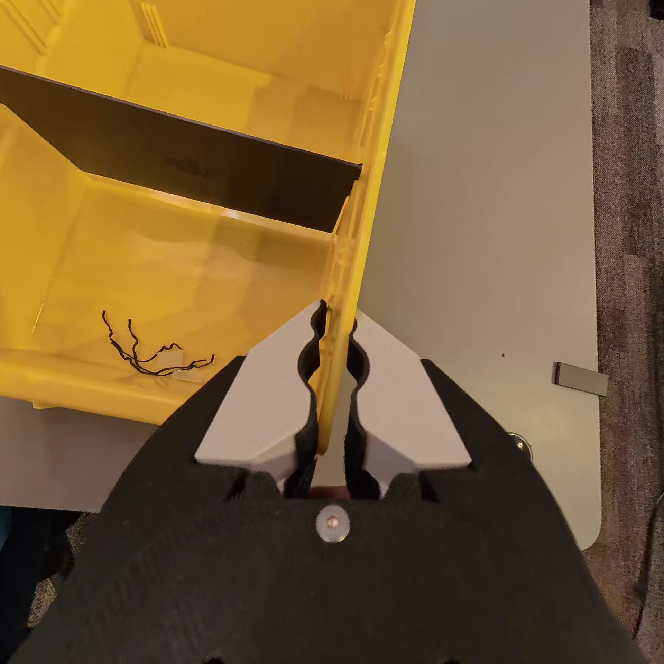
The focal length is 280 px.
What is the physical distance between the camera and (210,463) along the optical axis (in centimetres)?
6.3

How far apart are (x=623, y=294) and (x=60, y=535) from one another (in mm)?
1692

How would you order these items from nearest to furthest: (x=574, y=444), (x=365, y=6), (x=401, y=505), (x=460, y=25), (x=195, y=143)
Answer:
(x=401, y=505)
(x=195, y=143)
(x=365, y=6)
(x=574, y=444)
(x=460, y=25)

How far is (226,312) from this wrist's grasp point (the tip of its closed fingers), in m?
0.092

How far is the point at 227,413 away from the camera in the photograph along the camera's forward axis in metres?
0.074

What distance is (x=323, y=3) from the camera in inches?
7.37

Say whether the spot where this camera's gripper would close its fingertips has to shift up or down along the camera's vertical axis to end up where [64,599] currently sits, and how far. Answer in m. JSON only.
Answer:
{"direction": "down", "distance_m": 0.057}

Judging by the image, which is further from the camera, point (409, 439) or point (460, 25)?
point (460, 25)

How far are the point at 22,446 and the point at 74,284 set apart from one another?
0.361 ft

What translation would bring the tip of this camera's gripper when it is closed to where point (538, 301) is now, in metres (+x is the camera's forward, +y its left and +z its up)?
(0.085, -0.175, 0.011)

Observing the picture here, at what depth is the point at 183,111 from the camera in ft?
0.727

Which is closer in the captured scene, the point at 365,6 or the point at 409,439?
the point at 409,439

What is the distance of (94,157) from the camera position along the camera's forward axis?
17.7 centimetres

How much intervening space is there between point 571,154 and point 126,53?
389mm

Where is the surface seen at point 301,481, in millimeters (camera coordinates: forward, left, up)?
(183, 20, -98)

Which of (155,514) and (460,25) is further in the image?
(460,25)

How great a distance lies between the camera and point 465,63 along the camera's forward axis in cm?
26.6

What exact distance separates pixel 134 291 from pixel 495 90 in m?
0.365

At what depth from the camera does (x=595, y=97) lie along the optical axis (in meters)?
1.179

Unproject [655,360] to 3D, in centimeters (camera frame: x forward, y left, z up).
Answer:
(103.5, -120.0, -10.5)

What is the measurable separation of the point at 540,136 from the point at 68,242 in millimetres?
407

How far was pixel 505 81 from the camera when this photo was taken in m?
0.268

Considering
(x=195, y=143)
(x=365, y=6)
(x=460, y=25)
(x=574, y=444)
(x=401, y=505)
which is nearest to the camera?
(x=401, y=505)

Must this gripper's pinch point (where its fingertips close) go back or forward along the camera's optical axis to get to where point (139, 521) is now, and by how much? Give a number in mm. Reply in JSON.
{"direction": "back", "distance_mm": 100}

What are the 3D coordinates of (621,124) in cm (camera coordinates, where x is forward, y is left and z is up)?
(117.5, -122.1, 87.6)

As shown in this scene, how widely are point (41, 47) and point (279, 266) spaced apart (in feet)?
0.587

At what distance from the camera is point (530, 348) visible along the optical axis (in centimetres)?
23.0
